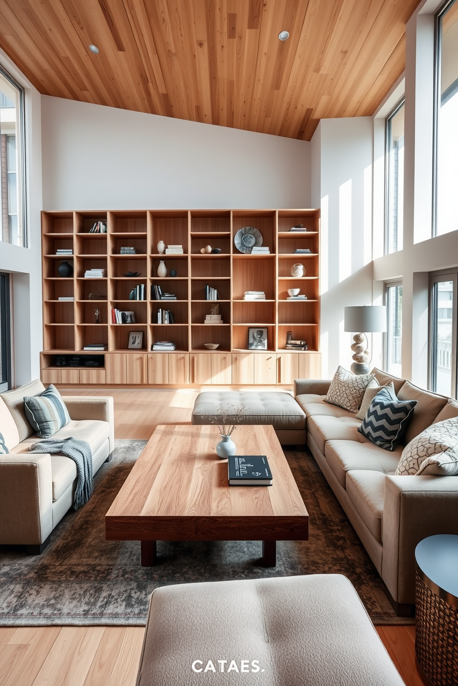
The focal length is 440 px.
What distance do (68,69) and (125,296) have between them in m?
2.96

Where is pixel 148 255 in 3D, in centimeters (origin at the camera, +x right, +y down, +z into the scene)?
(-114, -124, 616)

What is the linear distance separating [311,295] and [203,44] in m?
3.47

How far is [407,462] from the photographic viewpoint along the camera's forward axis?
6.77ft

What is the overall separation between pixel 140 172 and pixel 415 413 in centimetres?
530

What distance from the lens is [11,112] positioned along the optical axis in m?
5.67

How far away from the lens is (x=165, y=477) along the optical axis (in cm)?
230

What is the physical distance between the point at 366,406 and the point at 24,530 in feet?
7.96

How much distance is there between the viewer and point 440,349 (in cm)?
399

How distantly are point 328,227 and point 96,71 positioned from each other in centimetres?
354

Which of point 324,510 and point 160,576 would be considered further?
point 324,510

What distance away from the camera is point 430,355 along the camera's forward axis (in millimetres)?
4168

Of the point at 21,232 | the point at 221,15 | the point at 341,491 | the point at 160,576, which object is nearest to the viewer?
the point at 160,576

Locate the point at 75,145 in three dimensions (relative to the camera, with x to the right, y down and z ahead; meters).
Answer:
(-2.24, -2.89, 6.36)

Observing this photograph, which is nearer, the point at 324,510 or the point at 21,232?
the point at 324,510

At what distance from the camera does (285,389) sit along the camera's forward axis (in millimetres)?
6164

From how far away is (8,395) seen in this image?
2975mm

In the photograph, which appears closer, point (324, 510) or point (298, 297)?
point (324, 510)

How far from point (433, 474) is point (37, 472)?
1.83 meters

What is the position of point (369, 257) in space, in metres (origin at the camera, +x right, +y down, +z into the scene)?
(1.94, -1.19, 6.03)

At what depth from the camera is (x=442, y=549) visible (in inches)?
62.2

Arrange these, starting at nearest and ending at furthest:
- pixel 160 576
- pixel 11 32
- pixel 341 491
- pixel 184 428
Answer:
pixel 160 576 → pixel 341 491 → pixel 184 428 → pixel 11 32

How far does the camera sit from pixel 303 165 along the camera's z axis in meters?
6.42
